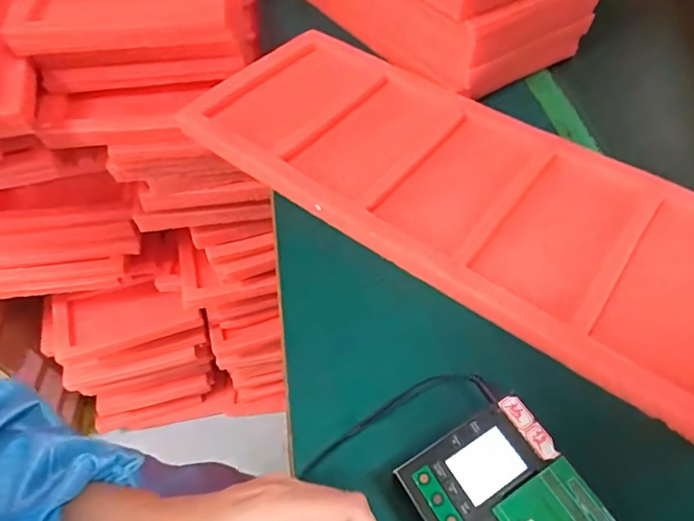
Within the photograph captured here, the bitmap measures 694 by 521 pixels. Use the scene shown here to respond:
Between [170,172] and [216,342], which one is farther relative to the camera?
[216,342]

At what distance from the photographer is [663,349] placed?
0.33 meters

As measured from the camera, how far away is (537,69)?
56.9cm

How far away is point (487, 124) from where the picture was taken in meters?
0.49

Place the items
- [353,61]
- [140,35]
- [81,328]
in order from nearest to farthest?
[140,35], [353,61], [81,328]

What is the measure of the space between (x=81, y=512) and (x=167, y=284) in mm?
565

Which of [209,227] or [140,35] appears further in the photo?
[209,227]

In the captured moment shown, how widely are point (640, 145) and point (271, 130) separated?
1.478 ft

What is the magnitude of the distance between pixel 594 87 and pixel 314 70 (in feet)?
1.14

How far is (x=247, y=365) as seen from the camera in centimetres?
96.1

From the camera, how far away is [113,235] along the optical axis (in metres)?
0.74

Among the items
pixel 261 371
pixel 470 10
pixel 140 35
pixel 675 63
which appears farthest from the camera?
pixel 261 371

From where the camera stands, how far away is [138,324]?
832mm

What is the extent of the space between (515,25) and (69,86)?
488 mm

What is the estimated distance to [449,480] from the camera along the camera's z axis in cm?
28.8

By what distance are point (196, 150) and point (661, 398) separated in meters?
0.50

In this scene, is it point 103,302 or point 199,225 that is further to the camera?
point 103,302

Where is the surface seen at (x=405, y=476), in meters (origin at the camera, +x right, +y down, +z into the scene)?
(0.036, 0.131, 0.290)

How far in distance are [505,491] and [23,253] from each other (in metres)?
0.71

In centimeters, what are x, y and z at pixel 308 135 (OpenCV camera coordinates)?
(-3.7, -12.5, 50.0)

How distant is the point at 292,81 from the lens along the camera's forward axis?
0.56m

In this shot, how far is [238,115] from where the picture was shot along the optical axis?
526mm

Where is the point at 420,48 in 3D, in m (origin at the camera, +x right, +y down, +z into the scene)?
(0.085, -0.240, 0.554)
